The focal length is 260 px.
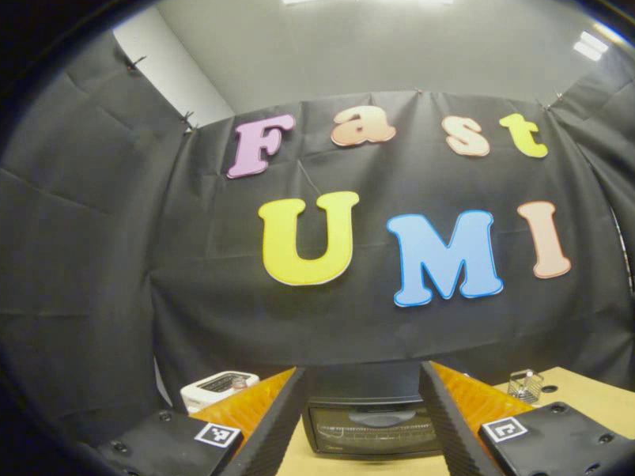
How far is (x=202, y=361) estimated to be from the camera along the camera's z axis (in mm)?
789

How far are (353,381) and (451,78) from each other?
2.520m

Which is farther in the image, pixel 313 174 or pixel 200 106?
pixel 200 106

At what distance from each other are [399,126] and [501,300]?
856 mm

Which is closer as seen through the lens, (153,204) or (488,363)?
(488,363)

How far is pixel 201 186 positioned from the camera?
3.360ft

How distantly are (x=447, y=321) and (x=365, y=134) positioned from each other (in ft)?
2.766

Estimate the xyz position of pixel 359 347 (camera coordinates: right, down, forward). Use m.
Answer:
(0.119, 0.378, 0.696)

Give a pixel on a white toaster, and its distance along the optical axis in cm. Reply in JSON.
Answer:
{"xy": [217, 385], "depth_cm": 51.3}

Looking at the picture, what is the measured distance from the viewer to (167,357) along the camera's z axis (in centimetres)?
79.5

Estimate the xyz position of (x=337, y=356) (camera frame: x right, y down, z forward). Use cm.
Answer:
(5.1, 41.4, 70.3)

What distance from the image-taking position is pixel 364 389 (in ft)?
1.369

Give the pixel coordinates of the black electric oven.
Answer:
(371,428)

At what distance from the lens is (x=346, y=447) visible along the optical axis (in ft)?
1.142

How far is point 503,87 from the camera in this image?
1423 mm

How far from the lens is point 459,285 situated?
0.682 m

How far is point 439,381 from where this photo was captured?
0.107 m

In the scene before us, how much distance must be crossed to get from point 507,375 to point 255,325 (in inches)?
34.55

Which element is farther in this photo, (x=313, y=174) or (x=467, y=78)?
(x=467, y=78)
